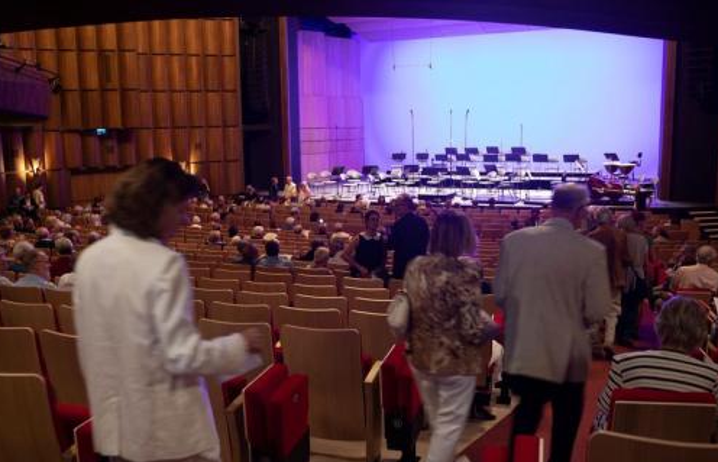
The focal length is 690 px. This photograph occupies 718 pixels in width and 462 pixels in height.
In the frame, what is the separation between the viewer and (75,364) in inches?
132

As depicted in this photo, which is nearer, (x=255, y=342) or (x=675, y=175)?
(x=255, y=342)

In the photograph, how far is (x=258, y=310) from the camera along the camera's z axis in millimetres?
4335

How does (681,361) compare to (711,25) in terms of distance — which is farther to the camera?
(711,25)

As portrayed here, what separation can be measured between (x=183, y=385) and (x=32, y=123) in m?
18.8

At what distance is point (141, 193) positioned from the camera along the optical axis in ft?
6.19

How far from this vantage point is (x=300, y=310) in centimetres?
431

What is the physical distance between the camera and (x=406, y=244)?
6.08m

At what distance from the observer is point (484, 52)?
24.9m

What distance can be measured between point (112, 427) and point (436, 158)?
20677 millimetres

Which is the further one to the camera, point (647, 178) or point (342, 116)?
point (342, 116)

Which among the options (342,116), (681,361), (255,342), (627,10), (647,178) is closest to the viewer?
(255,342)

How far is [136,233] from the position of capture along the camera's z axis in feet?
6.18

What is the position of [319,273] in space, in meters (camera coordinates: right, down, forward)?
(-0.40, 0.42, 6.81)

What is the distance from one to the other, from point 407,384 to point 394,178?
769 inches

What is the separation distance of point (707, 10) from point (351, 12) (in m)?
3.50

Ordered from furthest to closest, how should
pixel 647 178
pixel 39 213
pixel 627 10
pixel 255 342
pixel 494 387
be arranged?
pixel 647 178 > pixel 39 213 > pixel 627 10 > pixel 494 387 > pixel 255 342

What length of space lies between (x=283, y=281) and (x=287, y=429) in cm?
348

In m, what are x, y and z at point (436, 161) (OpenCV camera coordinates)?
(2.76, -2.49, 24.65)

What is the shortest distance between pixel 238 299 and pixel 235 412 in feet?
8.14

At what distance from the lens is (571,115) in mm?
23388

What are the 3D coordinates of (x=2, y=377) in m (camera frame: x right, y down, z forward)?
(-1.29, 0.53, 2.43)

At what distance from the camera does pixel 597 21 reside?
7582 millimetres
